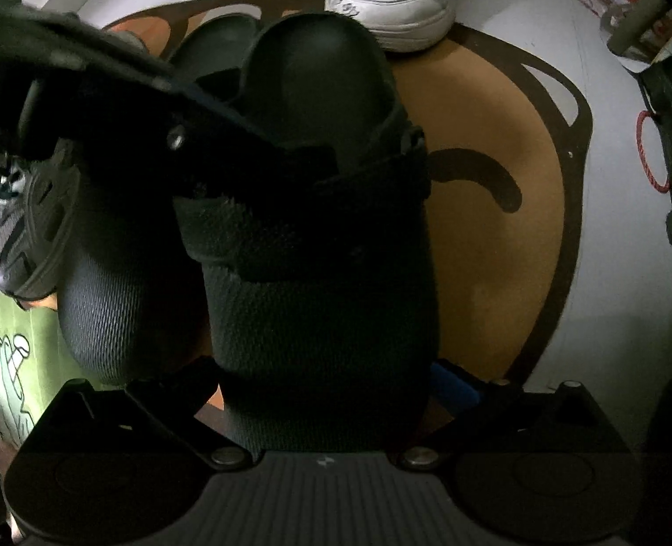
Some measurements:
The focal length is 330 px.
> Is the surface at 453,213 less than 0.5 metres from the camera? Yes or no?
Yes.
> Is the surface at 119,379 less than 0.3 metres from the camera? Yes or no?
Yes.
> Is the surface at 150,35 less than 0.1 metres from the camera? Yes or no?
No.
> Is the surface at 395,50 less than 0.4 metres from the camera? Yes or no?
Yes.
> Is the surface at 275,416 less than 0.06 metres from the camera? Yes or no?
No.
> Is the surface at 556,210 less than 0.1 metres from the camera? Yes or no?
No.
